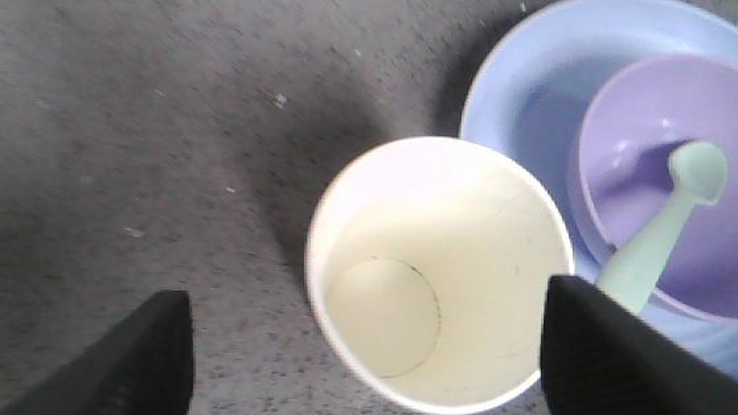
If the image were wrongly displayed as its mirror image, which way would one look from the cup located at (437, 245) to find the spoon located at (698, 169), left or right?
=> Left
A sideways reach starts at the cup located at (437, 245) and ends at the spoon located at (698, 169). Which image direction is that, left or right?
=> Right
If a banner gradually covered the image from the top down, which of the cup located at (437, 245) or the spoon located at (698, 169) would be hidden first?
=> The spoon
